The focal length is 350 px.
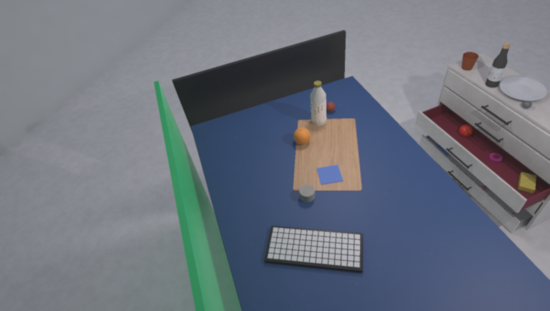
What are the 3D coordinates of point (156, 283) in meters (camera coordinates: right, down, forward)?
(-0.656, 0.710, 1.939)

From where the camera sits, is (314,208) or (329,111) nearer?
(314,208)

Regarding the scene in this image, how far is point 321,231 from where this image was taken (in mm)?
1142

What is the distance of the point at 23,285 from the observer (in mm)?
2029

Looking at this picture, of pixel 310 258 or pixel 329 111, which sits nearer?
pixel 310 258

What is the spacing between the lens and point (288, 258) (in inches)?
42.97

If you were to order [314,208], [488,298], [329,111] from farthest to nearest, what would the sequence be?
[329,111] → [314,208] → [488,298]

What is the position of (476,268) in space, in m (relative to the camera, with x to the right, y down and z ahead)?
(0.585, 0.329, 1.017)

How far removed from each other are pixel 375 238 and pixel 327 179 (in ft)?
0.94

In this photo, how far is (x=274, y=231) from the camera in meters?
1.16

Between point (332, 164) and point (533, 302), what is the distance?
0.72m

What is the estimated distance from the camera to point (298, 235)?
114.2 centimetres

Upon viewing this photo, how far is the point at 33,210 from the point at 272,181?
78.87 inches

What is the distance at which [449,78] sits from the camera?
2.01 meters

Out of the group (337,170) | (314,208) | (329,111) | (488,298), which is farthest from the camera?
(329,111)

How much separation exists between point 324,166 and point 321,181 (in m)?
0.07

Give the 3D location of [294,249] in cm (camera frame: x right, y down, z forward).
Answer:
(6.3, 30.0, 111.1)

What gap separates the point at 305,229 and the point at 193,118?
87.0 cm

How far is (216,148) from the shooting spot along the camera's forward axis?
59.13 inches

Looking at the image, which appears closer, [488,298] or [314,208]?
[488,298]

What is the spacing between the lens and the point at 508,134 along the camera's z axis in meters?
1.77

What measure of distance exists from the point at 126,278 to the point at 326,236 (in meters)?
1.39

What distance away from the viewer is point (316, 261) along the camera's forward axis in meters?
1.07
